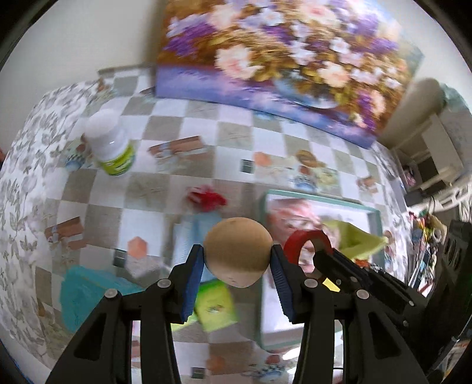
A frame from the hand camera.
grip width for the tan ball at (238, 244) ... 1.8 inches.
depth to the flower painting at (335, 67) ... 9.9 inches.
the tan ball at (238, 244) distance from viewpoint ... 4.5 inches.
